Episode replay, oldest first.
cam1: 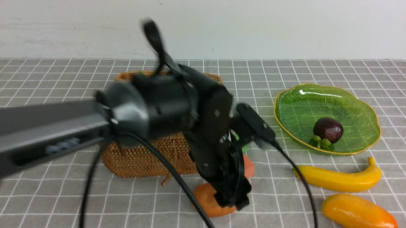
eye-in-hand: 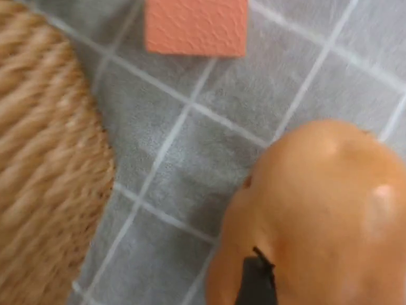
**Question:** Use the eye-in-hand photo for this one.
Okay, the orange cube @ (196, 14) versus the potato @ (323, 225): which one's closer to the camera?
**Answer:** potato

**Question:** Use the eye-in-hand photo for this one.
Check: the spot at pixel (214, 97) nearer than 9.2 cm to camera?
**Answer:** no

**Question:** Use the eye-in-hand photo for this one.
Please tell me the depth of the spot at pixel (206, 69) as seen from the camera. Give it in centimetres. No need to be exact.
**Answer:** 20

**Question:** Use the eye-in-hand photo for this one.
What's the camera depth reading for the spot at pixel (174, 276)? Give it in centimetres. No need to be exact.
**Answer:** 20

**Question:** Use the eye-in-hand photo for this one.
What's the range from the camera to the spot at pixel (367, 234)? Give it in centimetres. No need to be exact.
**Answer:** 13

